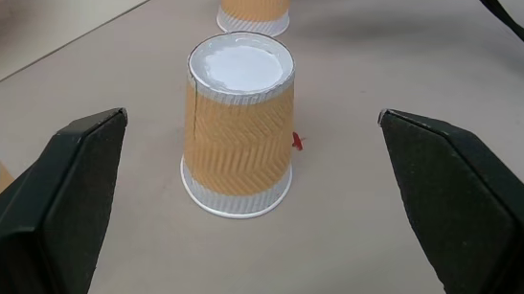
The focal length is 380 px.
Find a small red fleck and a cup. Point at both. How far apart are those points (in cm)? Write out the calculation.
Small red fleck: pixel (299, 147), depth ≈ 25.0 cm
Cup: pixel (239, 106), depth ≈ 17.0 cm
Gap in the image plane ≈ 5.2 cm
Depth gap = 25.0 - 17.0 = 8.0 cm
Distance = √(gap in the image plane² + depth gap²) = √(5.2² + 8.0²) = 9.5 cm
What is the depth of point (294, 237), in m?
0.20
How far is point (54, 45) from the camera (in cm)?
33.5
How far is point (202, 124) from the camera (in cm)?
18.5
